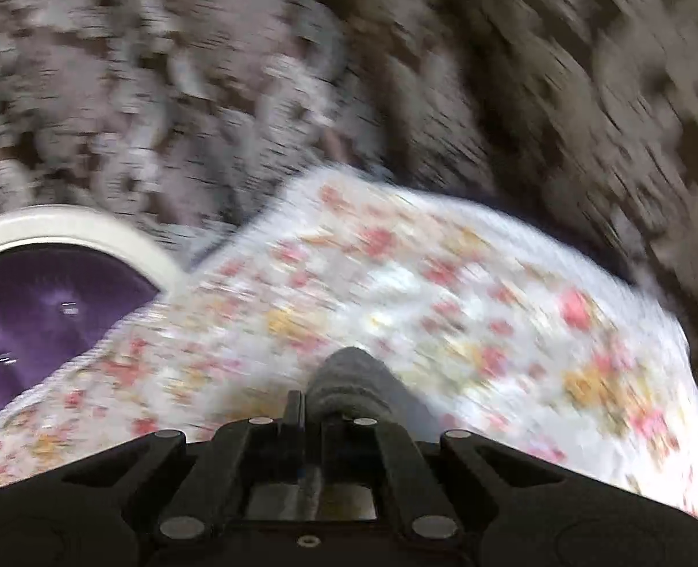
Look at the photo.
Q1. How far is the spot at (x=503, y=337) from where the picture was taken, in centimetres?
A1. 24.2

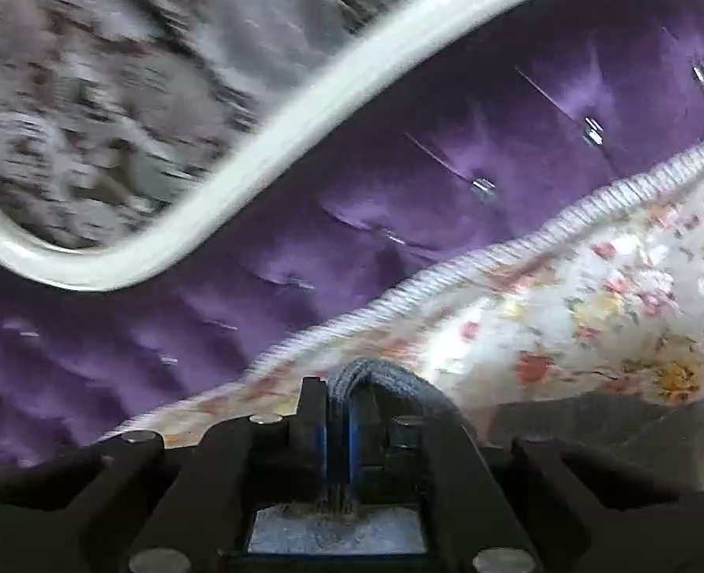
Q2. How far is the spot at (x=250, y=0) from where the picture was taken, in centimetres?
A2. 41.8

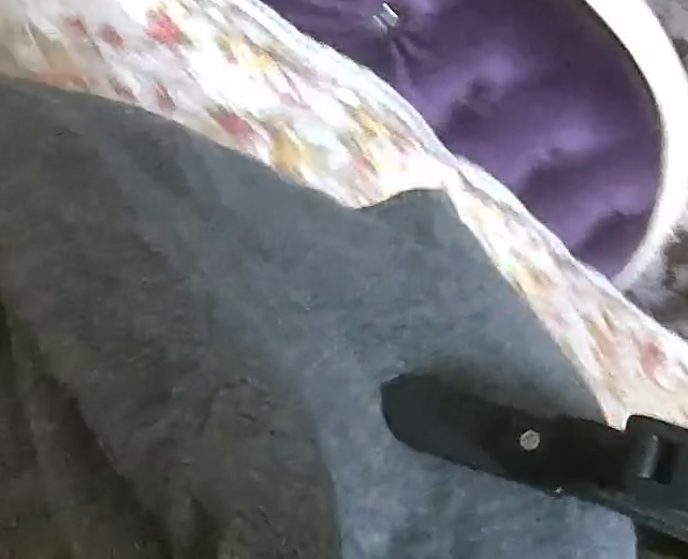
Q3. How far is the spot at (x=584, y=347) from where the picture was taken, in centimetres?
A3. 52.3

